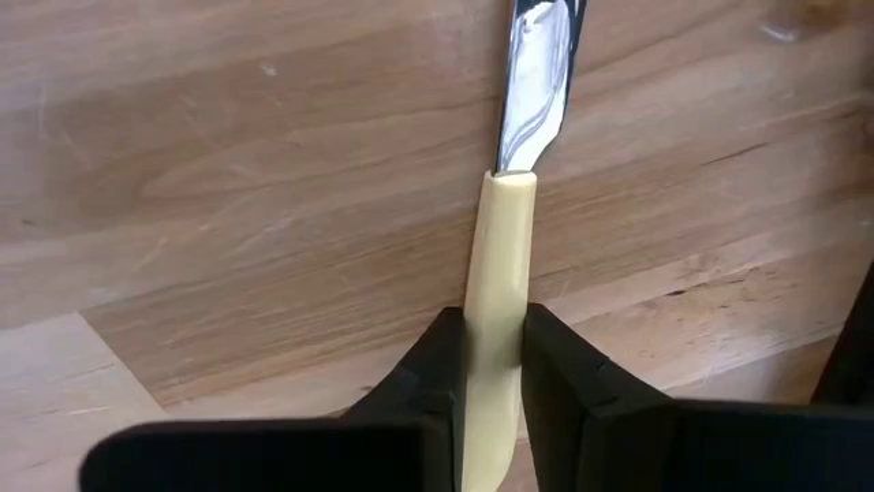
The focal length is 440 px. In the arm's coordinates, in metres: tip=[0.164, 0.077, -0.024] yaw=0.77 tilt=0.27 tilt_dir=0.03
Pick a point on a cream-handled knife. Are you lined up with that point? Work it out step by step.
Cream-handled knife: at (497, 295)
Where the gripper would land: (489, 321)
Offset right in the picture ≈ -0.003 m
Offset up in the picture ≈ 0.020 m
Picture right, in the arm's axes = (cos(yaw), sin(yaw)) = (cos(0.77), sin(0.77)) = (0.718, 0.696)
Picture up, in the arm's axes = (-sin(yaw), cos(yaw)) = (-0.696, 0.718)
Move = offset right × picture right + offset up × picture up = -0.003 × (0.718, 0.696) + 0.020 × (-0.696, 0.718) = (-0.016, 0.012) m
New position = tip + move = (0.164, 0.077) + (-0.016, 0.012) = (0.148, 0.089) m
Distance to move = √((-0.016)² + 0.012²) = 0.02000 m
Lined up (within 0.02 m)? 0.02000 ≥ 0.02, so no
